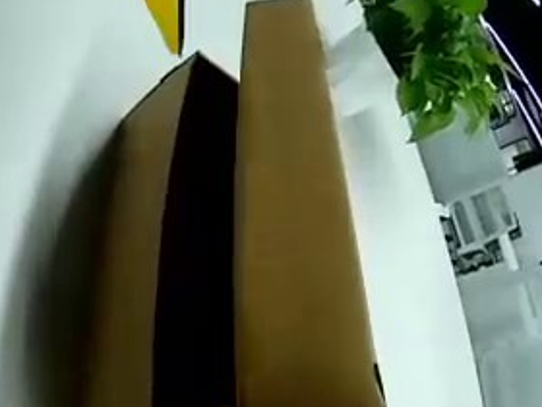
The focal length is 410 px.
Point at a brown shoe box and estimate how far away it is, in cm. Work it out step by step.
Pixel: (279, 342)
Endpoints: (235, 318), (368, 308)
Span in the image = sqrt((368 - 235)^2 + (318 - 308)^2) = 133 px
True span: about 3.9 cm
Depth = focal length * true span / span in the image = 410 * 3.9 / 133 = 12.0 cm
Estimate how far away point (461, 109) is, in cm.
64.5
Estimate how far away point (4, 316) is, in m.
0.175
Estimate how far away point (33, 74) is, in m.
0.234
